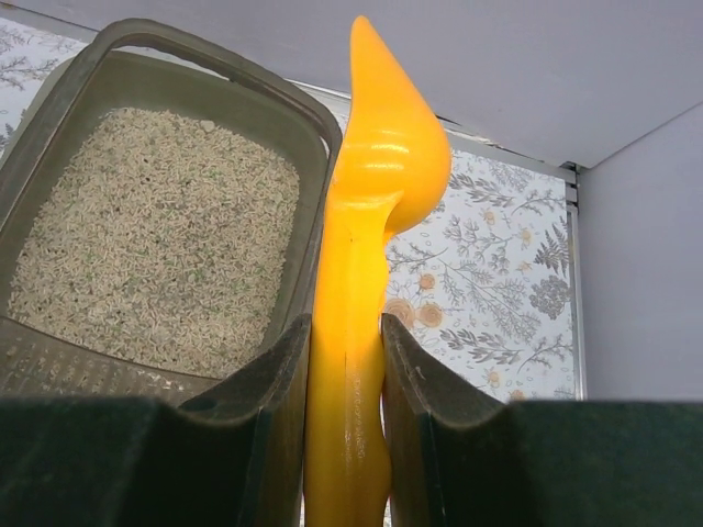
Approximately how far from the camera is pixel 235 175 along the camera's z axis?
0.446m

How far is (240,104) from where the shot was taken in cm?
43.0

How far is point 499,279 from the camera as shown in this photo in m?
0.537

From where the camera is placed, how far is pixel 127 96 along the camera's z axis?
16.75 inches

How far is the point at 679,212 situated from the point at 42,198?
668mm

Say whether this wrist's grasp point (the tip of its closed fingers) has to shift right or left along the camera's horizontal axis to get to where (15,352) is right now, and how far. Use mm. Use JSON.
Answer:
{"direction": "left", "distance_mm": 231}

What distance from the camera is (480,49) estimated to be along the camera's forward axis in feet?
1.519

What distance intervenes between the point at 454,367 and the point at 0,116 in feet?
1.714

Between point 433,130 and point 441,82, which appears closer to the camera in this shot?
point 433,130

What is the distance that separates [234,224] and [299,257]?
0.242ft

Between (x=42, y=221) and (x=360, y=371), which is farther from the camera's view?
(x=42, y=221)

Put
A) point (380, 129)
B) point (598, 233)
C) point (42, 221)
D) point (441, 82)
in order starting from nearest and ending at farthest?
point (380, 129) → point (42, 221) → point (441, 82) → point (598, 233)

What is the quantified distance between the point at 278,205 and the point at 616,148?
47.2cm

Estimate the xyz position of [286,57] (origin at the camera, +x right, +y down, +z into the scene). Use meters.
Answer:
(-0.077, -0.246, 0.501)

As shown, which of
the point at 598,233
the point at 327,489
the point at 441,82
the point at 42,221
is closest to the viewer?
the point at 327,489

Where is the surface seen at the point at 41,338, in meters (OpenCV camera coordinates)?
(-0.222, 0.050, 0.305)

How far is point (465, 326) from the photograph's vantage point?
50.5cm

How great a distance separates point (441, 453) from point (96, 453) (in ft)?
0.115

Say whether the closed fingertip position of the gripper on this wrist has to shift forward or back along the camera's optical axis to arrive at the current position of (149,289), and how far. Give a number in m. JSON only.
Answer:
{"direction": "forward", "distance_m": 0.240}

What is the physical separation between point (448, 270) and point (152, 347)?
331 millimetres

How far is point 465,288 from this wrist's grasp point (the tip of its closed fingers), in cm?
39.4

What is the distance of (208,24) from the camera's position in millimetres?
464

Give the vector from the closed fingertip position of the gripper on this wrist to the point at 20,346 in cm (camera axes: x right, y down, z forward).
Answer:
(-23.0, 3.5, 14.8)

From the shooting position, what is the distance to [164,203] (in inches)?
15.96

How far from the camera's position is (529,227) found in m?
0.574

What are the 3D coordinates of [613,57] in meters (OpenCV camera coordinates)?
(0.277, -0.224, 0.452)

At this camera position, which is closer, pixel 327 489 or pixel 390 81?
pixel 327 489
